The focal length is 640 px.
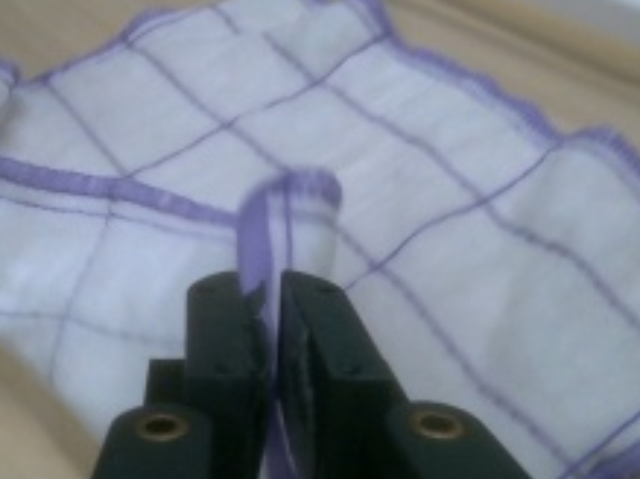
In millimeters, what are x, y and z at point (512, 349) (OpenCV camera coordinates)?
(52, 31, 186)

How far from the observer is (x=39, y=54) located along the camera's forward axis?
292 mm

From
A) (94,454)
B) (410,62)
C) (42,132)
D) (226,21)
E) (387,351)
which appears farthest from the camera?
(226,21)

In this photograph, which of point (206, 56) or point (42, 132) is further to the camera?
point (206, 56)

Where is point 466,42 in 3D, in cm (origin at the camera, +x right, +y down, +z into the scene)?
(5.8, -8.1, 28.3)

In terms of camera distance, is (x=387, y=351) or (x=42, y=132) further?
(x=42, y=132)

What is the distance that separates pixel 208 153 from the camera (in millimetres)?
242

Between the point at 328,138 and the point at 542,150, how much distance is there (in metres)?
0.073

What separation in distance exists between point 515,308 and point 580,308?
1.7cm

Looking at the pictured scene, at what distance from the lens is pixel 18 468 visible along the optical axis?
160 mm

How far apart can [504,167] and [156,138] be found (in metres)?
0.128

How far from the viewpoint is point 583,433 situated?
170mm

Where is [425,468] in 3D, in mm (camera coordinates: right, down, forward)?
(10, 22, 63)

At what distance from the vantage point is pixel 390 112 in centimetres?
25.4

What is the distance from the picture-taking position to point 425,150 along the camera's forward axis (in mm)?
240

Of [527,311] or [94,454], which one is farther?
[527,311]

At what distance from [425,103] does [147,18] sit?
143 mm

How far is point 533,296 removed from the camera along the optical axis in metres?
0.198

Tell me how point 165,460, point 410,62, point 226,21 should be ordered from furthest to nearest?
point 226,21, point 410,62, point 165,460

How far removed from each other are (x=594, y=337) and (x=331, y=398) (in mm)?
136

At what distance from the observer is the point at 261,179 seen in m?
0.232

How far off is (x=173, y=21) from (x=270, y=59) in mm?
60

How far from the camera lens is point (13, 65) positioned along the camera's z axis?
28.3cm
